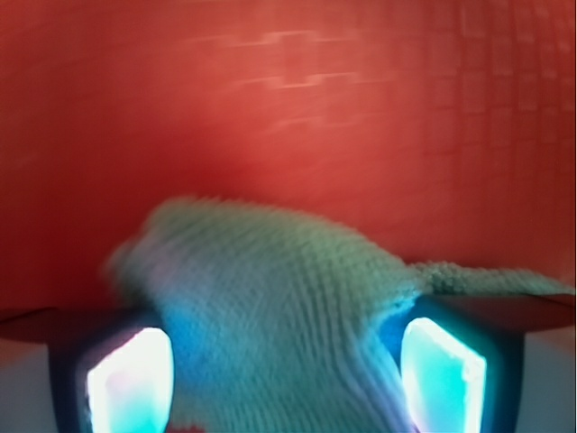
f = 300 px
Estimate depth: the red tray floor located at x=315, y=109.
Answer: 8.2 cm
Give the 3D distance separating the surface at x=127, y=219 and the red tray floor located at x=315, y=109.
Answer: 6.0 cm
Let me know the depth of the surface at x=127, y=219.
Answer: 7.9 cm
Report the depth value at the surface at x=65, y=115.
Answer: 7.0 cm
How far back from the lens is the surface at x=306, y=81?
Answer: 8.1 cm
